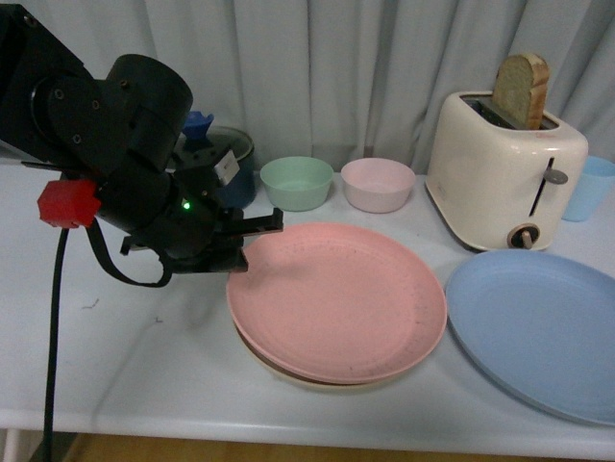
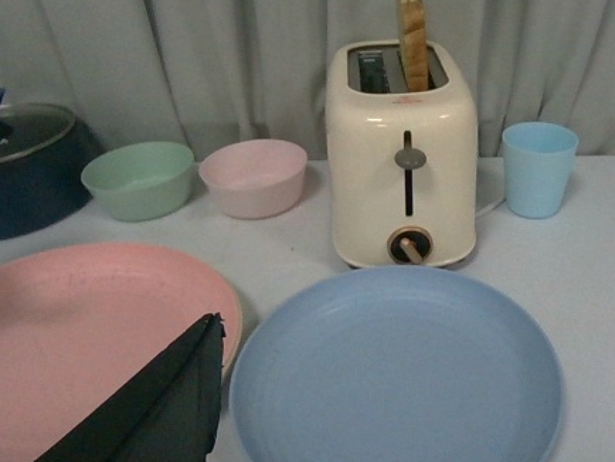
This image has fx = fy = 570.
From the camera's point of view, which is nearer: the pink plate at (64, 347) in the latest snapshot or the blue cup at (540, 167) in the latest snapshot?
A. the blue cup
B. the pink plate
B. the pink plate
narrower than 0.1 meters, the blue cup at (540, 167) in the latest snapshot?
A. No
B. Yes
B. Yes
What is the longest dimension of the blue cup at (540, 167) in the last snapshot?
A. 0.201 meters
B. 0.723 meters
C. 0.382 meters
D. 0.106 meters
D. 0.106 meters
